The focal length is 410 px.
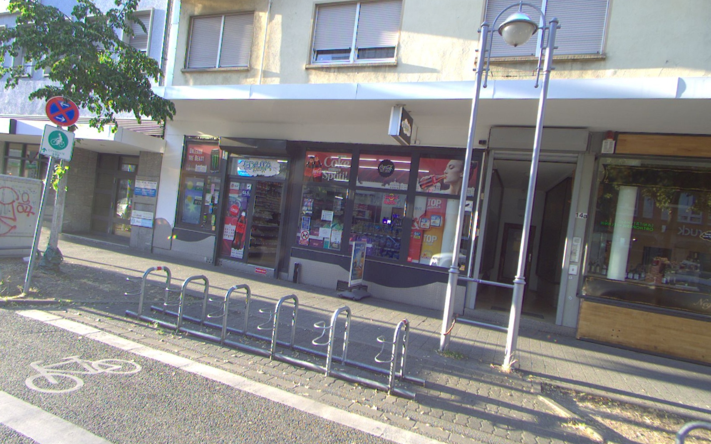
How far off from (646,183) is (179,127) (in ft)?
35.8

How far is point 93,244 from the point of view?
1193 centimetres

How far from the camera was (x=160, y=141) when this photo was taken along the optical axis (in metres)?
11.3

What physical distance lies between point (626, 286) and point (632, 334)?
0.78 metres

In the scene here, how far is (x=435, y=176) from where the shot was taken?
8.59 metres

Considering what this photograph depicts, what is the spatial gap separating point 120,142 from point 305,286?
5896mm

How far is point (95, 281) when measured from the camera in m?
7.25

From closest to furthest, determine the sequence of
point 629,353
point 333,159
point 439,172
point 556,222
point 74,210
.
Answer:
point 629,353
point 439,172
point 333,159
point 556,222
point 74,210

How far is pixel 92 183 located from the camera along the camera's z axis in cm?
1377

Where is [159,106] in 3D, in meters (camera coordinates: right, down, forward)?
(-3.28, -1.86, 6.87)

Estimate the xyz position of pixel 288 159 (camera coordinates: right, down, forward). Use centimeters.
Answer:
(-160, -145, 988)

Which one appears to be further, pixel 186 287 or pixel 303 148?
pixel 303 148

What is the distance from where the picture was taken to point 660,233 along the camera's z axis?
15.4m

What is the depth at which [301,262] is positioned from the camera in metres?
9.70

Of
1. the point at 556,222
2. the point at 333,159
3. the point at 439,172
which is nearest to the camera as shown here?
the point at 439,172

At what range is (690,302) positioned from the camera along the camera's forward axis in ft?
22.4

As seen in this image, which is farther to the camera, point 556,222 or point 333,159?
point 556,222

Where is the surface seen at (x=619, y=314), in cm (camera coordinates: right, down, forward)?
(460, 157, 719)

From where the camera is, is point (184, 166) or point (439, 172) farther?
point (184, 166)

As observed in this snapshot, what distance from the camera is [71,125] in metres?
6.04

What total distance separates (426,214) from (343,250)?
203 cm

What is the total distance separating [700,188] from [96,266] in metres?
11.4

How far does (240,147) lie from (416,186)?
4.47 meters
